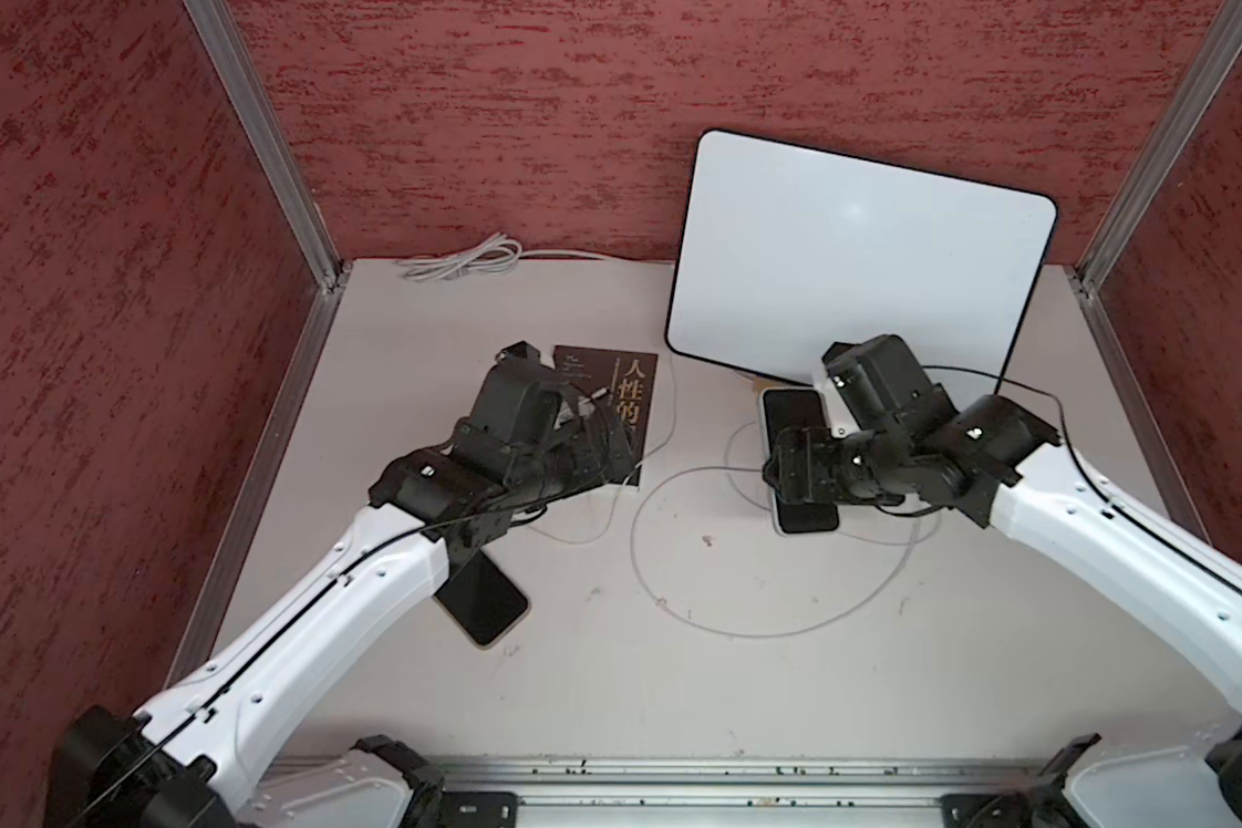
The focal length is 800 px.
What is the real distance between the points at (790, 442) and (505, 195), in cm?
64.5
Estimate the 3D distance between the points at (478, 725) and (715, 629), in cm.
26.5
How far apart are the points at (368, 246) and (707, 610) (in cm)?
77.1
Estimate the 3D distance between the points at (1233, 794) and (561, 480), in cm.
49.9
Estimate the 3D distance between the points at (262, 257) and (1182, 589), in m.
1.095
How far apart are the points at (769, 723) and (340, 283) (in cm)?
87.5
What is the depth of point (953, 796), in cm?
76.6
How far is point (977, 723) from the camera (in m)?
0.896
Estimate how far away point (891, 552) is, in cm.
93.7
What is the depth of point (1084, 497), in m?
0.509
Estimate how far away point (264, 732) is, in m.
0.423
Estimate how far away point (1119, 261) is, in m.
1.218
